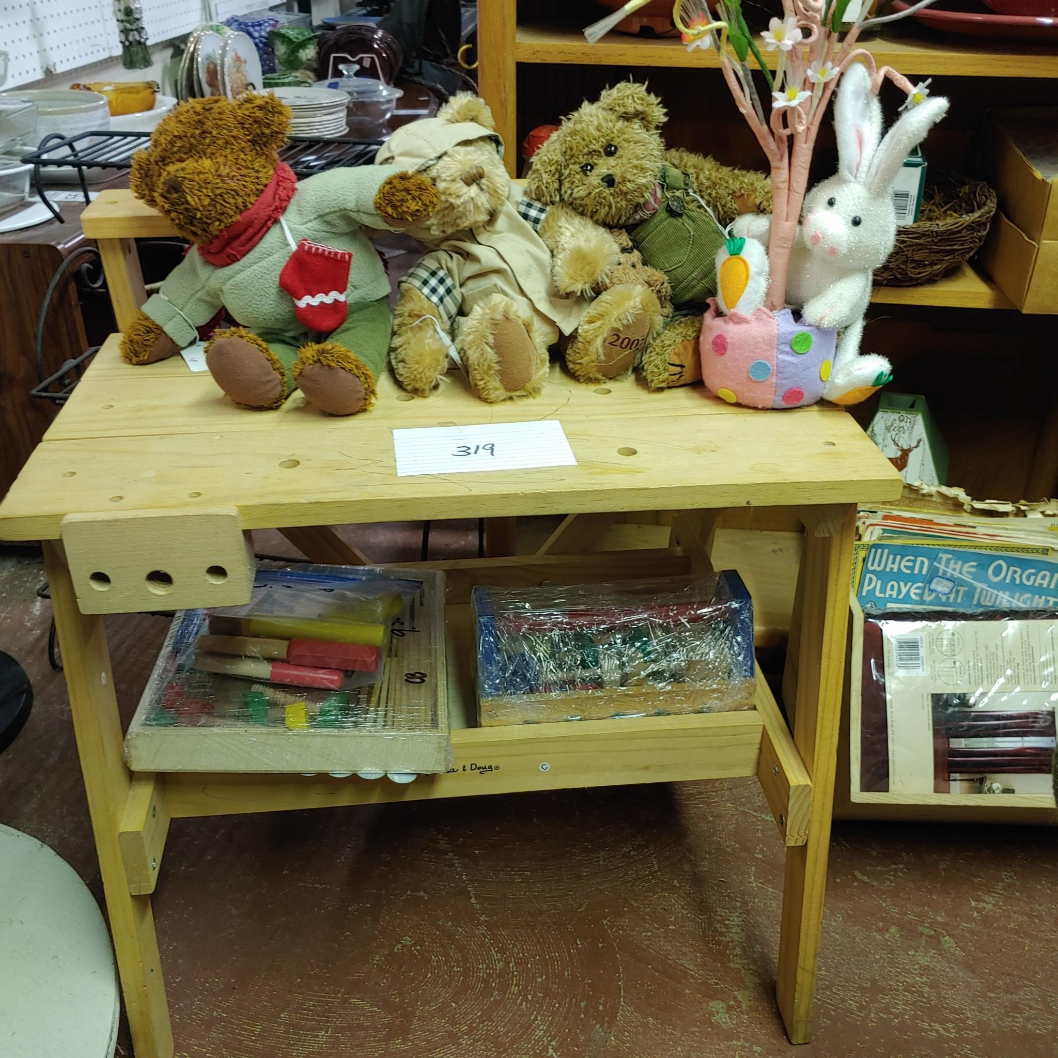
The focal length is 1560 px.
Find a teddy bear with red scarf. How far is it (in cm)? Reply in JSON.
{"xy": [271, 256], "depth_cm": 117.9}
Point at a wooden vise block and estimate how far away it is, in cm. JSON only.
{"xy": [159, 560], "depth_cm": 104.5}
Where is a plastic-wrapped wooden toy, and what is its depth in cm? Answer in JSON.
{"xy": [615, 650], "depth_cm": 129.0}
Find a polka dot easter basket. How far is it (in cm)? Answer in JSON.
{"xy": [765, 358], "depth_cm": 116.7}
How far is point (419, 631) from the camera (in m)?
1.31
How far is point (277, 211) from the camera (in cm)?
117.3
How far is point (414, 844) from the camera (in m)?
1.49
